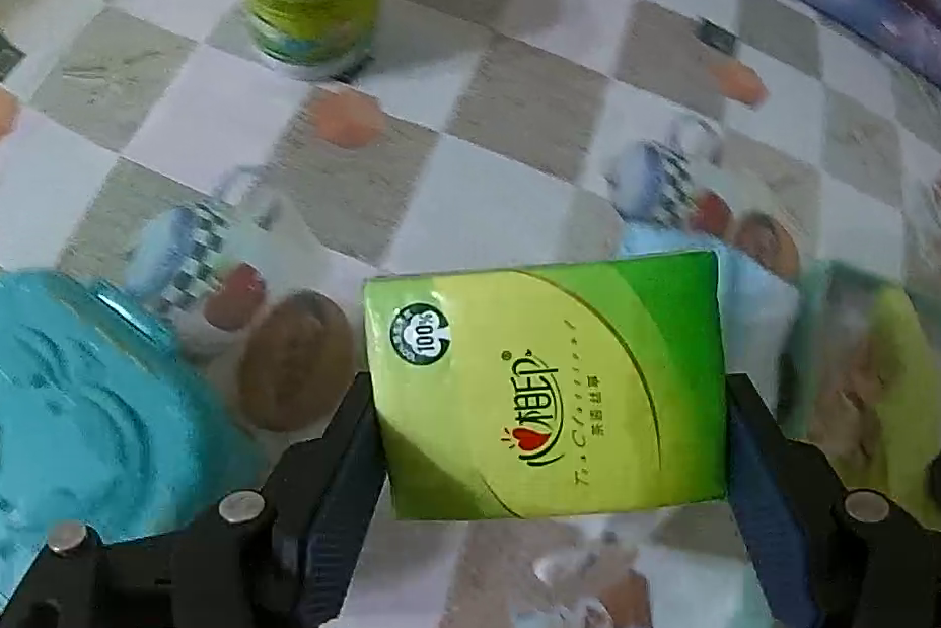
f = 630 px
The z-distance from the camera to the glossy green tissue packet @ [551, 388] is 10.2 centimeters.
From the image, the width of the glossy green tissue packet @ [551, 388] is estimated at 6.1 centimeters.
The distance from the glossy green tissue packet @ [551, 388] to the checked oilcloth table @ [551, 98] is 19.9 centimeters.
